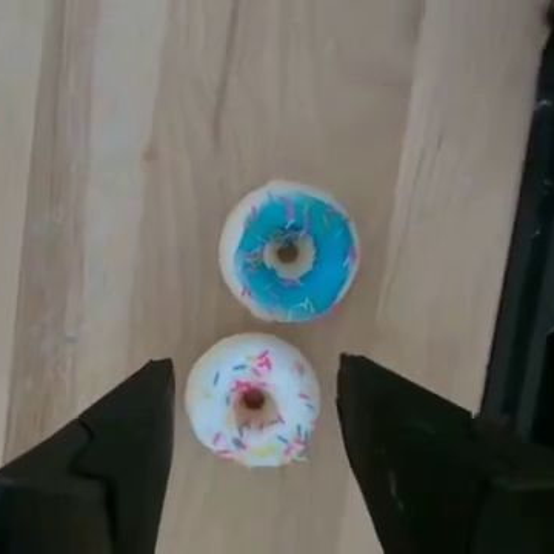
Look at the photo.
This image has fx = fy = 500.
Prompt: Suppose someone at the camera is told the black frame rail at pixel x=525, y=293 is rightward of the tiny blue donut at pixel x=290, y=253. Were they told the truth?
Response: yes

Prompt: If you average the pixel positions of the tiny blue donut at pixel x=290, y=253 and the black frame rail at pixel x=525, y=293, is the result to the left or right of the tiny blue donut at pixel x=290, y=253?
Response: right

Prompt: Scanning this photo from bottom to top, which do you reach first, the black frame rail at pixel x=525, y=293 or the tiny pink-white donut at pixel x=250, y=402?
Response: the tiny pink-white donut

